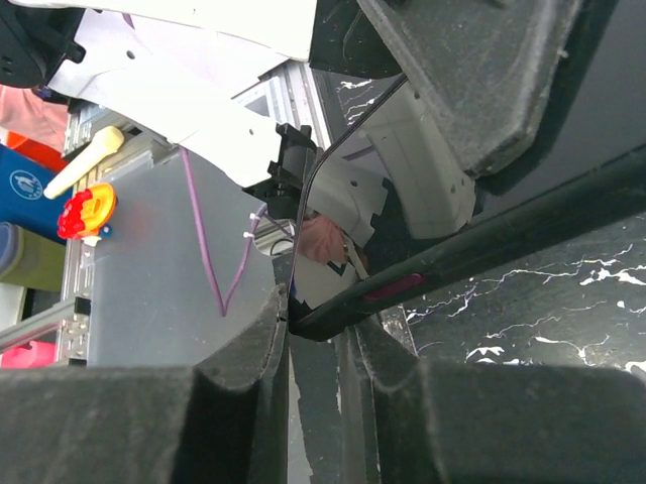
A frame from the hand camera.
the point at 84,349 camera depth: 66.8 cm
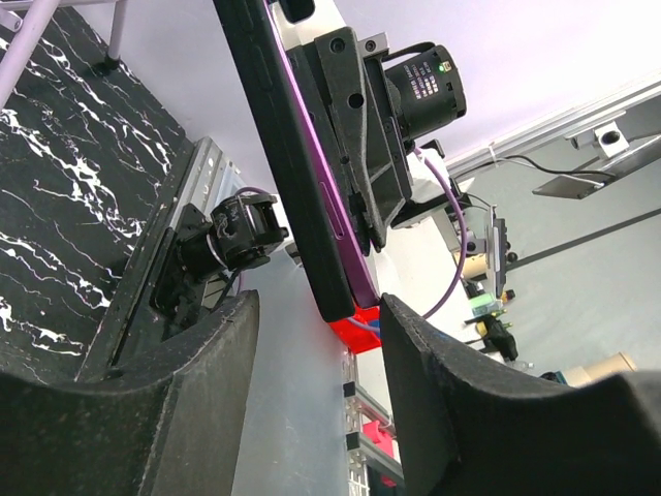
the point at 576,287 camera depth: 261.2 cm
